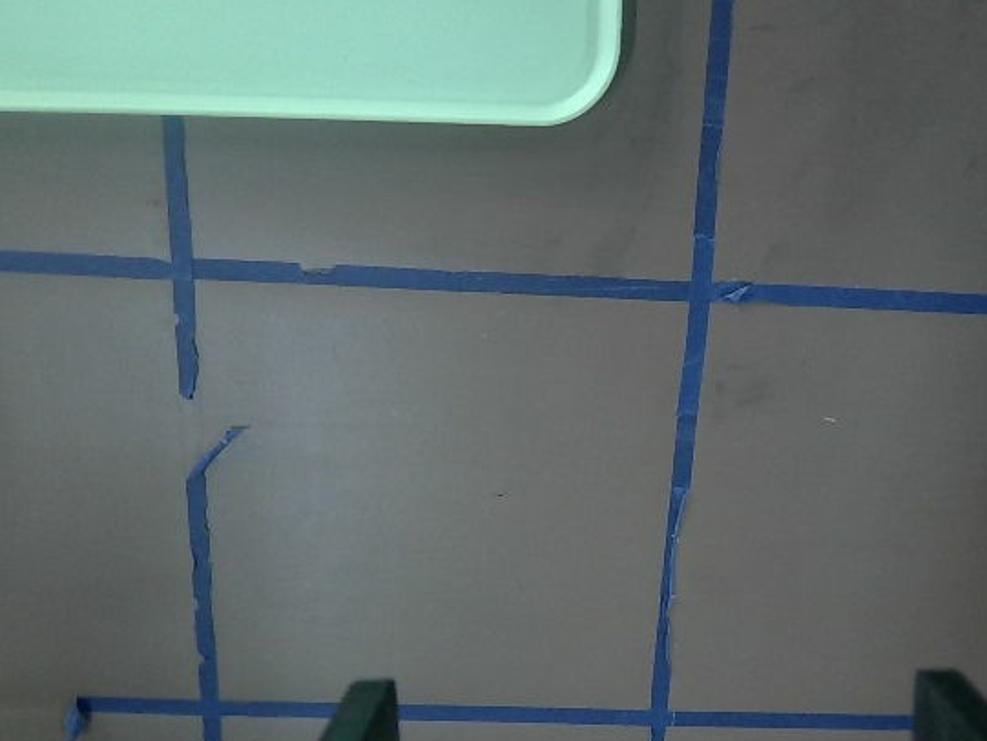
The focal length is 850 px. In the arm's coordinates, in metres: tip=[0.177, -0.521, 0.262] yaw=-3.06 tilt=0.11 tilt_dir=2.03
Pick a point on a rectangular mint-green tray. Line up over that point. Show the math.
Rectangular mint-green tray: at (424, 35)
Where the gripper would land: (593, 400)
Gap right in the image ≈ -0.070 m
Gap up in the image ≈ 0.167 m
Image right, in the arm's axes = (cos(yaw), sin(yaw)) = (cos(-3.06), sin(-3.06)) = (-0.997, -0.082)
Image up, in the arm's axes = (-sin(yaw), cos(yaw)) = (0.082, -0.997)
Move = gap right × image right + gap up × image up = -0.070 × (-0.997, -0.082) + 0.167 × (0.082, -0.997) = (0.083, -0.161) m
New position = tip + move = (0.177, -0.521) + (0.083, -0.161) = (0.260, -0.682) m
Length of the move = √(0.083² + (-0.161)²) = 0.181 m
Lined up before the move (within 0.02 m)? 0.181 ≥ 0.02, so no
